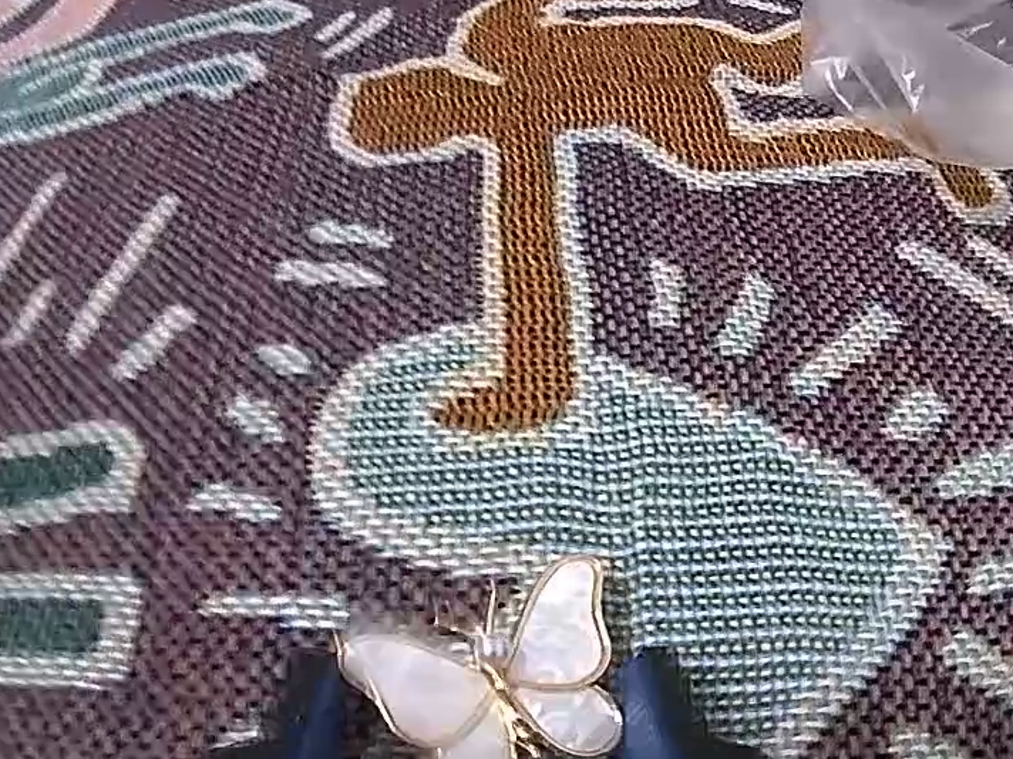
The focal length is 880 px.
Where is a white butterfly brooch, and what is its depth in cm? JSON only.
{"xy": [483, 695], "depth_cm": 12.6}
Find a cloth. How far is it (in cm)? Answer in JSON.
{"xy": [238, 253], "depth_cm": 19.5}
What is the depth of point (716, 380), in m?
0.16
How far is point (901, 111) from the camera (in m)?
0.17
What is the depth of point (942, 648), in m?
0.13
